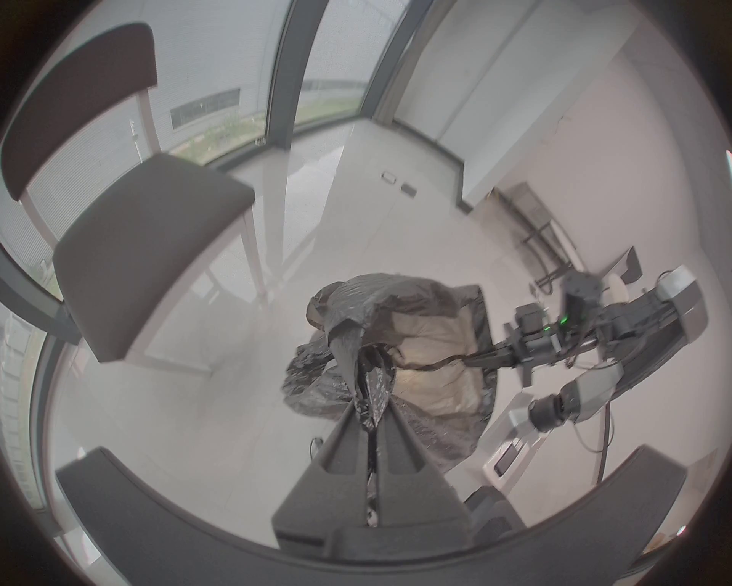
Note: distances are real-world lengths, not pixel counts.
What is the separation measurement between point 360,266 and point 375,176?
0.800 m

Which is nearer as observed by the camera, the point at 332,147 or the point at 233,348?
the point at 233,348

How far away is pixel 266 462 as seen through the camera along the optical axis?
17.57 inches

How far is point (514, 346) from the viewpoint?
22.8cm

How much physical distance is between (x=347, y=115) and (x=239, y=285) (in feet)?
6.449

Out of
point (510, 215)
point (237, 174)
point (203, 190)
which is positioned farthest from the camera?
point (510, 215)

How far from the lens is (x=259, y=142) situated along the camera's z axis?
932 millimetres

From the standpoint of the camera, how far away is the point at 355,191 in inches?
43.22

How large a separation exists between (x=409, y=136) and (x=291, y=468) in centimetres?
301.6

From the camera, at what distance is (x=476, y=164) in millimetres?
1556

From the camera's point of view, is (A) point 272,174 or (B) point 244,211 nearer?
(B) point 244,211

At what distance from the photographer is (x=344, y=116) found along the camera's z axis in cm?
149.6

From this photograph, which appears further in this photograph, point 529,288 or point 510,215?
point 510,215

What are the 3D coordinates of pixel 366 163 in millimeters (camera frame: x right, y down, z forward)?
(8, -973, 1302)

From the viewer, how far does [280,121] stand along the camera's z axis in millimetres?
889

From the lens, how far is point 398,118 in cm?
194.6

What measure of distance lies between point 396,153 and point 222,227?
183.3 centimetres

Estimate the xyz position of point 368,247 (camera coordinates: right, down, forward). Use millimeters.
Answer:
(17, -227, 939)

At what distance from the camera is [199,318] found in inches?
21.44

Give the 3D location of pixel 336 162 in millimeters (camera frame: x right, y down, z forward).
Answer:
(-195, -890, 1175)

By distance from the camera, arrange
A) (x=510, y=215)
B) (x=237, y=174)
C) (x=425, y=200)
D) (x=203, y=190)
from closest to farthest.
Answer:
(x=203, y=190), (x=237, y=174), (x=425, y=200), (x=510, y=215)

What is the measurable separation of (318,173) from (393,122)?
73.28 inches

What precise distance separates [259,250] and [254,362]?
17.28 inches
